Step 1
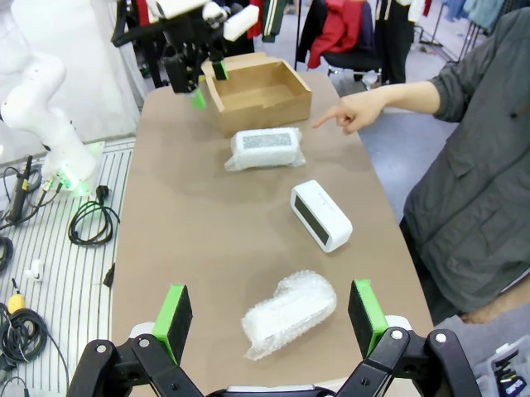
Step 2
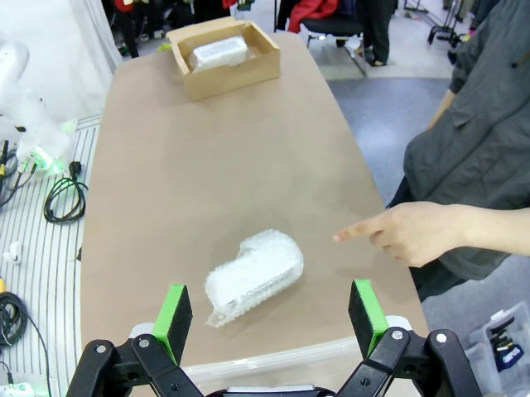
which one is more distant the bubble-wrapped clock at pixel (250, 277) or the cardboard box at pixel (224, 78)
cardboard box
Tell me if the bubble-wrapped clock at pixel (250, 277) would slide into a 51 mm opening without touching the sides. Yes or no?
no
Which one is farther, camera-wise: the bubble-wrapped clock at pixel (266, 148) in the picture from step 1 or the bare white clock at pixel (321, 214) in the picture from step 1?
bubble-wrapped clock
